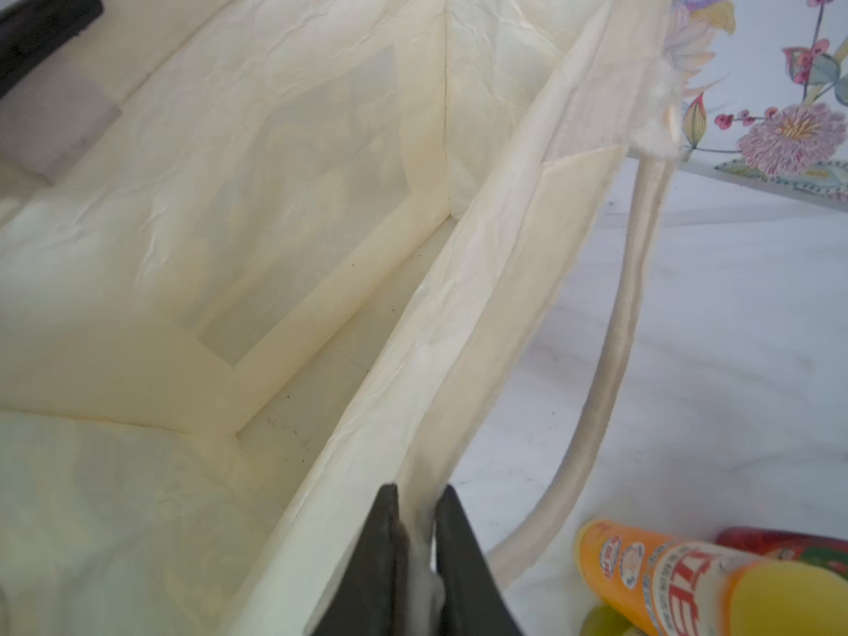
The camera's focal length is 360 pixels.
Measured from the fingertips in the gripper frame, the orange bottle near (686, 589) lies five inches to the right, three inches down and one inch forward.
